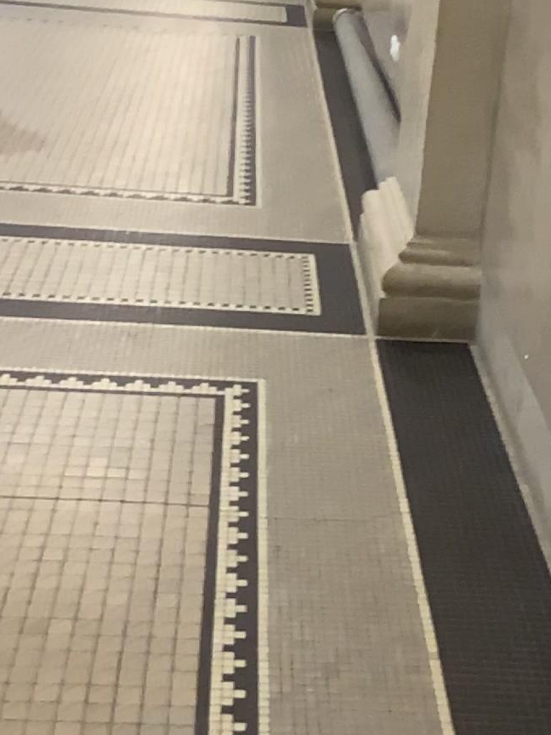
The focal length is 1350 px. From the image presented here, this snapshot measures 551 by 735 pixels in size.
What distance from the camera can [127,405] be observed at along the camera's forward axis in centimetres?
325

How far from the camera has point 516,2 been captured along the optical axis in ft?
10.7

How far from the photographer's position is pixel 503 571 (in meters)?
2.70

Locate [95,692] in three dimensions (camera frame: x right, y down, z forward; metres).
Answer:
(-0.29, 0.53, 2.31)

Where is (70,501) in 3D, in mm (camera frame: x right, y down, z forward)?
(-420, 271, 2839)

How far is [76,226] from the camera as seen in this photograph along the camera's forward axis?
14.1ft

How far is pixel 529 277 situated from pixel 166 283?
48.5 inches

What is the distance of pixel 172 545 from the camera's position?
2714 millimetres

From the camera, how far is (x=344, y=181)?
15.6ft

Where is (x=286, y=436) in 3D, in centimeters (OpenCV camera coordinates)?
(3, 16, 315)

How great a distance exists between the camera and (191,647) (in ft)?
7.96

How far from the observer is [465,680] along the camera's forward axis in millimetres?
2393

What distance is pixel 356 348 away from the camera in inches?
142
